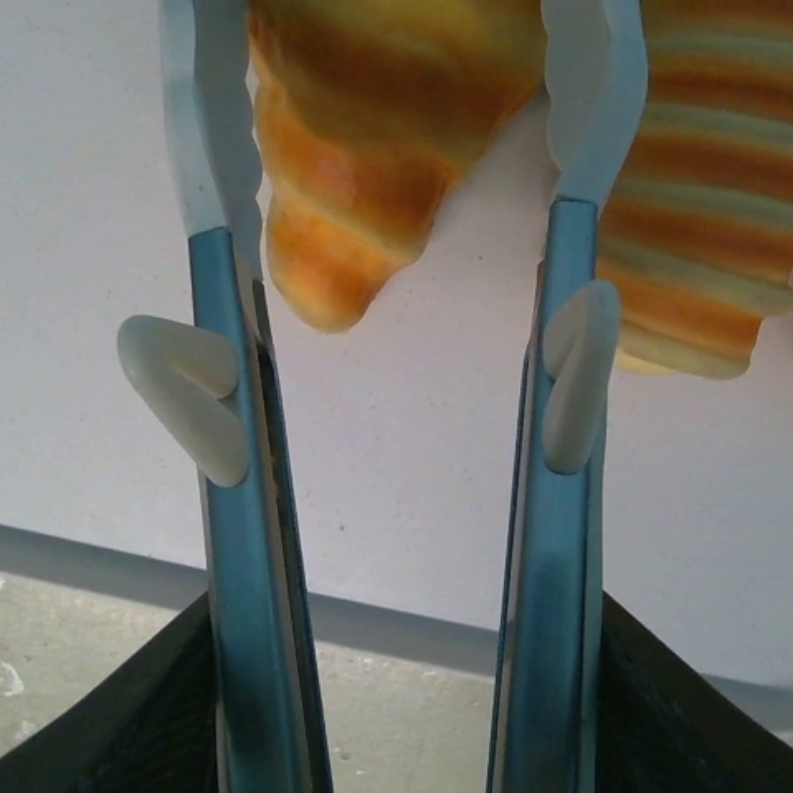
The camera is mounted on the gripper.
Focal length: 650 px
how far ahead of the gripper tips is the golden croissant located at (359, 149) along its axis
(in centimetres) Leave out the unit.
7.6
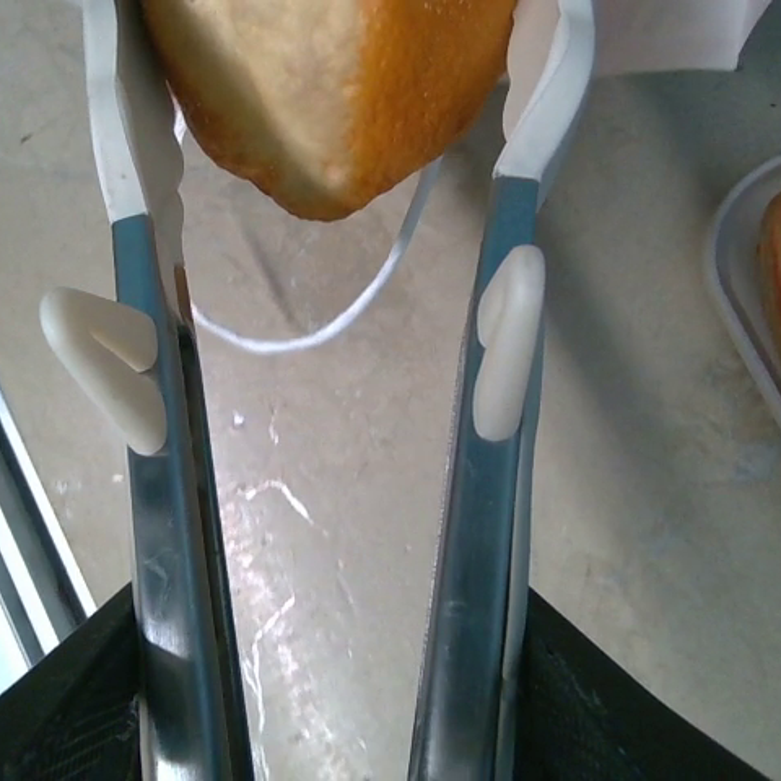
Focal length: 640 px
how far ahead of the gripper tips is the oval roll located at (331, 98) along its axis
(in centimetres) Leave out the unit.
5.7
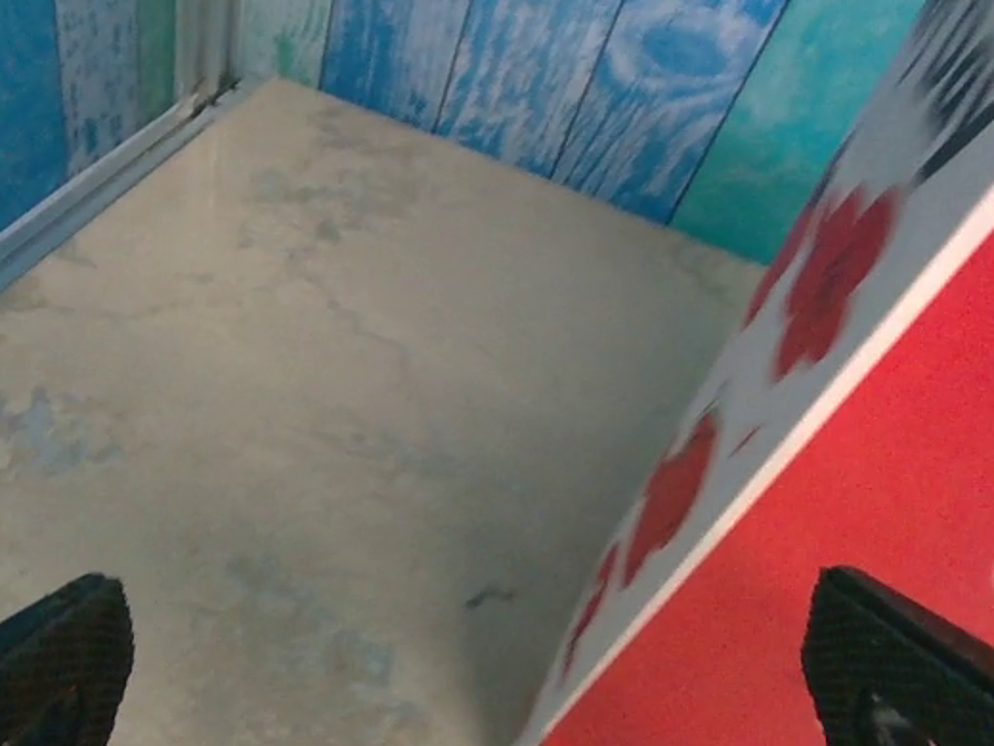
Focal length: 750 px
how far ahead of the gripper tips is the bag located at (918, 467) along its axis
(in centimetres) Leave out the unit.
2.6
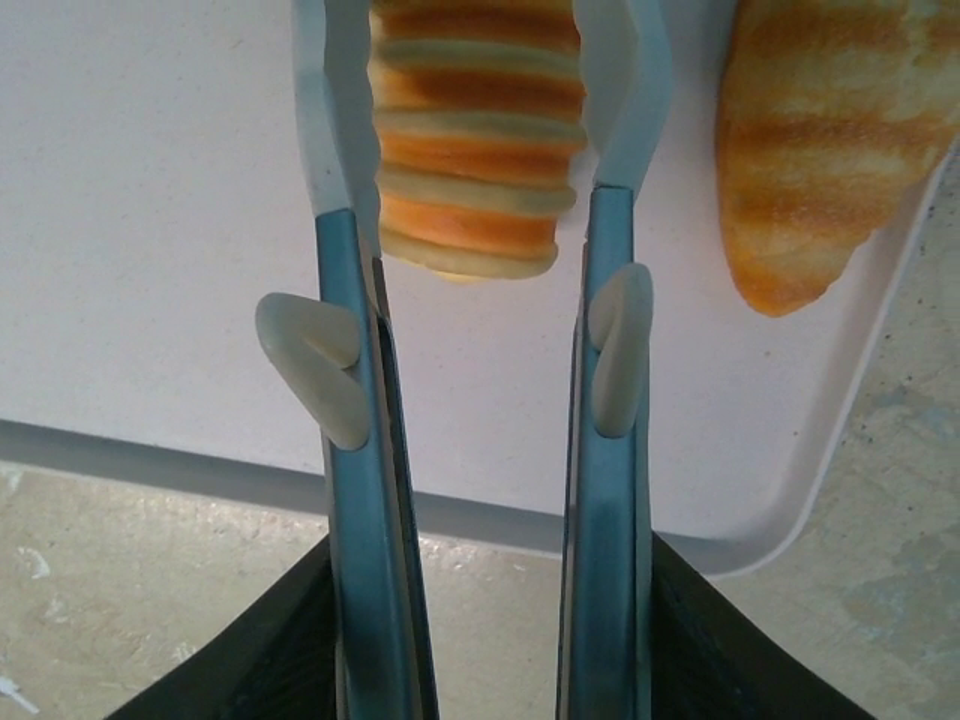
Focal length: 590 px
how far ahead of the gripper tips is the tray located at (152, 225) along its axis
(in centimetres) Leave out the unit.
11.7
